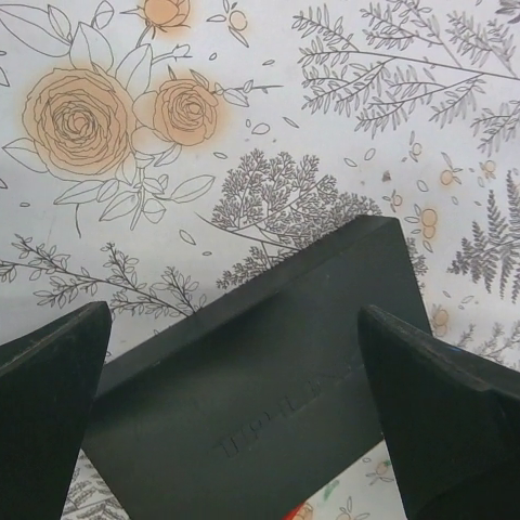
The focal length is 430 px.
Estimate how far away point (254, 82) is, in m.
0.18
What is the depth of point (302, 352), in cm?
17.3
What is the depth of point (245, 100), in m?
0.18
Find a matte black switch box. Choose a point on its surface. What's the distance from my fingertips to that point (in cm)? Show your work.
Where the fingertips would meet: at (232, 315), depth: about 14.9 cm
Matte black switch box: at (241, 408), depth: about 16.4 cm
Ahead = object depth - fingertip depth = 16.4 - 14.9 = 1.5 cm
Right of the fingertips: about 0.3 cm
Down from the fingertips: about 3.8 cm
Straight-line distance = sqrt(ahead^2 + right^2 + down^2) = sqrt(1.5^2 + 0.3^2 + 3.8^2) = 4.1 cm
